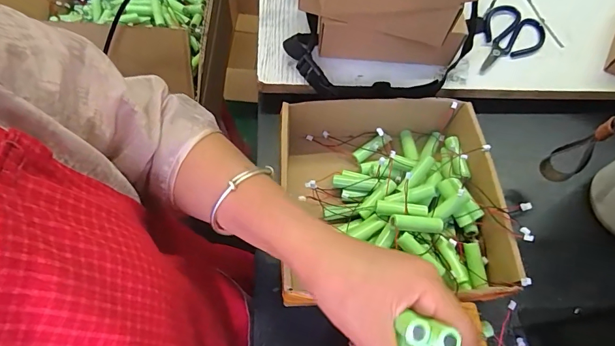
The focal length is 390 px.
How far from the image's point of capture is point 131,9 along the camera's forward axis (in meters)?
0.647

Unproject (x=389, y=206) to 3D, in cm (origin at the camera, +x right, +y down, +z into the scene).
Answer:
(7.7, 3.2, 37.0)

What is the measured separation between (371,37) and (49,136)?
1.086 feet

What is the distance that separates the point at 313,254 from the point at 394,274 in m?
0.049

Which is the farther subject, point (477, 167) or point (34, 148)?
point (477, 167)

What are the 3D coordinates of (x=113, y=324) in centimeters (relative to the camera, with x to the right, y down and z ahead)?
(-9.9, 7.7, 20.0)

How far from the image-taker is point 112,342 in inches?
7.81

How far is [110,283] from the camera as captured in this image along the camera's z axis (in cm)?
20.7

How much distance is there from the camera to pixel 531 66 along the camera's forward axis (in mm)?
492

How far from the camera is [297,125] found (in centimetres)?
43.6

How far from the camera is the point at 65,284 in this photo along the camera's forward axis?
0.183 metres

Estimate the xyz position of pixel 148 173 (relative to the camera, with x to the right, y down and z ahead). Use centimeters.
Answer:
(-12.7, 0.1, 31.2)

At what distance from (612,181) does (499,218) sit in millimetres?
162

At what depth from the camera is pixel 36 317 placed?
0.565ft

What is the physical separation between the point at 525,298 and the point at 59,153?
41.9cm

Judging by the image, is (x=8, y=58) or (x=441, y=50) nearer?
(x=8, y=58)

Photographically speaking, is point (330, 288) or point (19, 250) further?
point (330, 288)

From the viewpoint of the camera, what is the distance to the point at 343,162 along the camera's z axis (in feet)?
1.471

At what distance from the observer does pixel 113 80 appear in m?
0.275

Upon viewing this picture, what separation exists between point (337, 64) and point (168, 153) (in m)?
0.253

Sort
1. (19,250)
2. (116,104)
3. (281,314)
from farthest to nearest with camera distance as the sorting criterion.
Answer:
(281,314) > (116,104) > (19,250)

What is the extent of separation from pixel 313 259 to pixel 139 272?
0.103 m

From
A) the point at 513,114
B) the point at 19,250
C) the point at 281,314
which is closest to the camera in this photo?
the point at 19,250
